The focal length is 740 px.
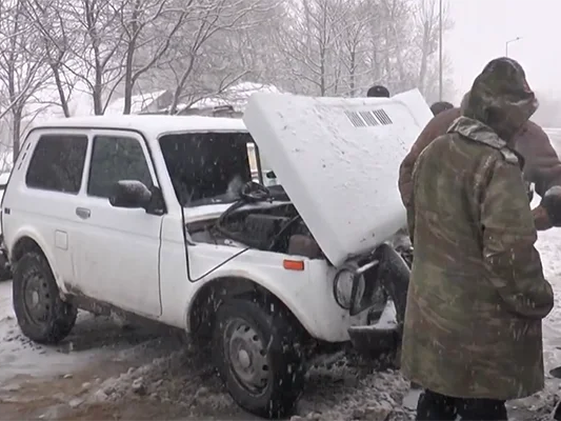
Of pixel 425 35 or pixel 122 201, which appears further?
pixel 425 35

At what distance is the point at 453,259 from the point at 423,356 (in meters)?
0.42

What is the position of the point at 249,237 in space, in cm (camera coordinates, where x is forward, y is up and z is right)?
(473, -17, -20)

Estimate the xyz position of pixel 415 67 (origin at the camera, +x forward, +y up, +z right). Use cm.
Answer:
(3414, 664, 627)

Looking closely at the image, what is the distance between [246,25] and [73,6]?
13.4 feet

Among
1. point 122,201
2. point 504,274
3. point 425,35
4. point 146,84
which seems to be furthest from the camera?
point 425,35

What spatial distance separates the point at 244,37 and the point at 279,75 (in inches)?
181

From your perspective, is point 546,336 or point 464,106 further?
point 546,336

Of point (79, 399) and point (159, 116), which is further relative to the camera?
point (159, 116)

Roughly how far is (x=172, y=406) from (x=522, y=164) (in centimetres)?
284

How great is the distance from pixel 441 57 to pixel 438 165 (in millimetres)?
33630

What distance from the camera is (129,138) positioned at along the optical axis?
5.30m

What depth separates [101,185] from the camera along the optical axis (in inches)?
218

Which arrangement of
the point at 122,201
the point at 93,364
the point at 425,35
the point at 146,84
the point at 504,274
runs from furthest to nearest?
the point at 425,35, the point at 146,84, the point at 93,364, the point at 122,201, the point at 504,274

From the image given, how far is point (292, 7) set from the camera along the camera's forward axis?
23.9 m

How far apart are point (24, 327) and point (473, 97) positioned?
15.1ft

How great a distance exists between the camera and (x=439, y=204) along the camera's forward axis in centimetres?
274

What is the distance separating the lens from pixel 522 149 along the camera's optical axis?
486cm

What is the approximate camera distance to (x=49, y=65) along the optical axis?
1399cm

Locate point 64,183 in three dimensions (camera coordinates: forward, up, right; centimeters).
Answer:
(587, 21, -171)

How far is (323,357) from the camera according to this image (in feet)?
14.7

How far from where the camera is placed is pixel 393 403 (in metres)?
4.60

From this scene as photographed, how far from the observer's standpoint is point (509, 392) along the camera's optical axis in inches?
108
